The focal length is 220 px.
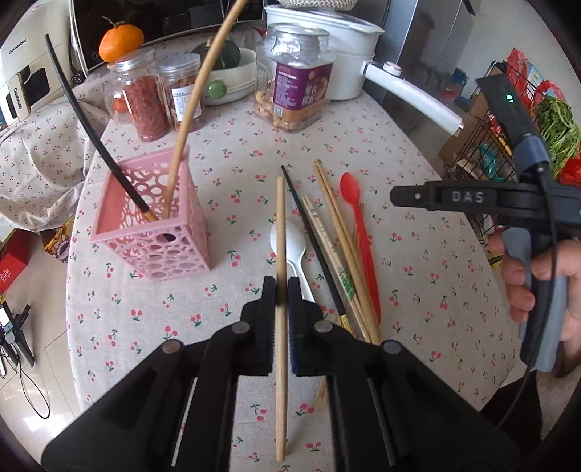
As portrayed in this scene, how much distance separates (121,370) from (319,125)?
1.427 feet

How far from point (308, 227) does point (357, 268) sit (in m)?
0.07

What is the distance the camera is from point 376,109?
402 mm

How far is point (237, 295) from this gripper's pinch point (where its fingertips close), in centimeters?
8.7

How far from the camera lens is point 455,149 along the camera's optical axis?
77.1 cm

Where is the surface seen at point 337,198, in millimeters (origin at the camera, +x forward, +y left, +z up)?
(271, -71, 37)

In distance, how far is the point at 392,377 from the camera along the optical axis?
0.05 meters

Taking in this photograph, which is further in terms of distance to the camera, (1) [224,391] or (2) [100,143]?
(2) [100,143]

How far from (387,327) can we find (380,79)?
1.285 ft

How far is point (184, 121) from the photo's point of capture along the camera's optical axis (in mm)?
127

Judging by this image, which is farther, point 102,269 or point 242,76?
point 242,76

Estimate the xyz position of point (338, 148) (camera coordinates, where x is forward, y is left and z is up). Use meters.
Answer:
(0.321, -0.088, 0.122)

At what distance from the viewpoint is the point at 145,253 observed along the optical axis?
0.15 m

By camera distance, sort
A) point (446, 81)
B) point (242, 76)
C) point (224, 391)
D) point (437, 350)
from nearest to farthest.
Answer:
point (224, 391) < point (437, 350) < point (242, 76) < point (446, 81)

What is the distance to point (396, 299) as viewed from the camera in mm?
210

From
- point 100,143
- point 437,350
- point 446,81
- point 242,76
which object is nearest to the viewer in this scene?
point 100,143

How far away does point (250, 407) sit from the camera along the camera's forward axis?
5.84 inches

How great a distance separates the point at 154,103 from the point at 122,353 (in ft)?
1.05

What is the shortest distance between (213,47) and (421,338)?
30.9cm

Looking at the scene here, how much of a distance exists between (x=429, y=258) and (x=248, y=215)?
9.13 inches

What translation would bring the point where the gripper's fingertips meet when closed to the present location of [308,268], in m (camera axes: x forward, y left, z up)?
(0.092, -0.028, -0.006)

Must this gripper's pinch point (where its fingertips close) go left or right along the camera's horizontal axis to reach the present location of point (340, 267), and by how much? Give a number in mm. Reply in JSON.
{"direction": "right", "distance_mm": 60}

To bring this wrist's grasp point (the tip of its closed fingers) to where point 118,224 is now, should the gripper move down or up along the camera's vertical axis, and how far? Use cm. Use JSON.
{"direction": "up", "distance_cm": 3.7}

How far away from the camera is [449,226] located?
0.871 ft

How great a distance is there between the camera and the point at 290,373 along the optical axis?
168 millimetres

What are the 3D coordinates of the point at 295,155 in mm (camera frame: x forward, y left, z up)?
(302, -20, 102)

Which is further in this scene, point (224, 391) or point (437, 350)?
point (437, 350)
